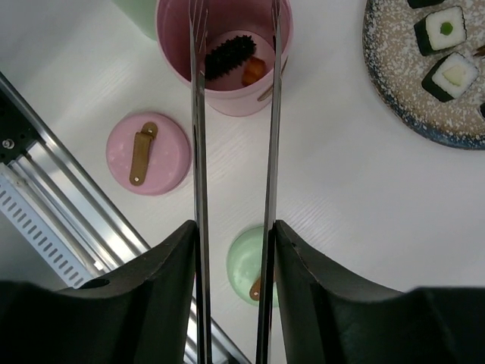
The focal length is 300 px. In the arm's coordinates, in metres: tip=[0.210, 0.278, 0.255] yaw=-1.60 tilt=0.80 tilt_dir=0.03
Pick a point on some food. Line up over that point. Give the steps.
Food: at (442, 30)
Going straight down, the gripper lands at: (248, 185)
Offset right in the image ≈ 0.215 m
Offset up in the image ≈ 0.177 m
Image right, in the arm's axes = (cos(yaw), sin(yaw)) = (cos(-1.60), sin(-1.60)) = (-0.029, -1.000)
Image up, in the arm's axes = (-sin(yaw), cos(yaw)) = (1.000, -0.029)
Move = offset right × image right + offset up × image up = 0.215 × (-0.029, -1.000) + 0.177 × (1.000, -0.029) = (0.171, -0.220) m
Goal = tip + move = (0.210, 0.278) + (0.171, -0.220) = (0.381, 0.058) m
Length of the move = √(0.171² + (-0.220)²) = 0.279 m
Lined up to begin with (within 0.02 m)? 0.279 ≥ 0.02, so no
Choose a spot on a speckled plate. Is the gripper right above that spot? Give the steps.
Speckled plate: at (453, 124)
Going straight down, the gripper lands at: (248, 185)
Offset right in the image ≈ 0.249 m
Offset up in the image ≈ 0.078 m
Image right, in the arm's axes = (cos(yaw), sin(yaw)) = (cos(-1.60), sin(-1.60)) = (-0.029, -1.000)
Image up, in the arm's axes = (-sin(yaw), cos(yaw)) = (1.000, -0.029)
Move = offset right × image right + offset up × image up = 0.249 × (-0.029, -1.000) + 0.078 × (1.000, -0.029) = (0.071, -0.251) m
Goal = tip + move = (0.210, 0.278) + (0.071, -0.251) = (0.281, 0.027) m
Length of the move = √(0.071² + (-0.251)²) = 0.261 m
Lined up (within 0.02 m)? 0.261 ≥ 0.02, so no
